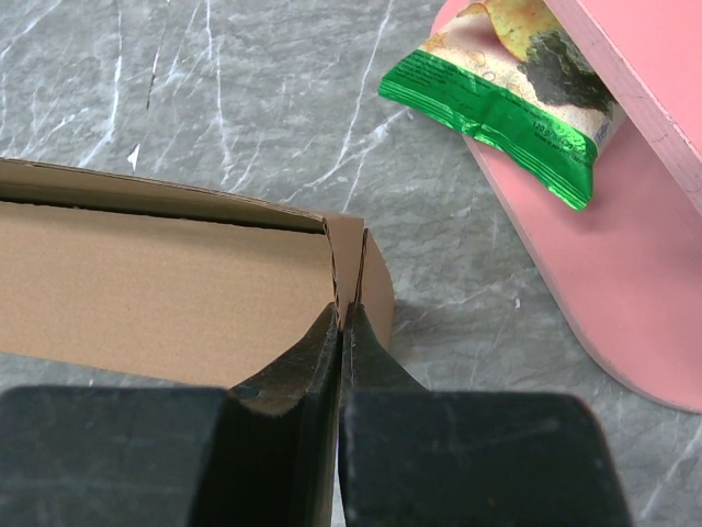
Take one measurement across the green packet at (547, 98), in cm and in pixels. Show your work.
Actual size ≈ 14.0 cm
Edges: (436, 33), (611, 135)
Size in pixels = √((611 - 436)² + (135 - 33)²) = 203 px
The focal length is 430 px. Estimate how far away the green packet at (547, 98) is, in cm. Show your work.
Distance = focal length × actual size / size in pixels = 430 × 14.0 / 203 = 29.7 cm
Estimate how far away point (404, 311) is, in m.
0.334
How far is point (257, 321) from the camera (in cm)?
15.6
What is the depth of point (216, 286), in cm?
15.9
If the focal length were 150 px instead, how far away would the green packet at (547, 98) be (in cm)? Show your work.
Distance = focal length × actual size / size in pixels = 150 × 14.0 / 203 = 10.3 cm
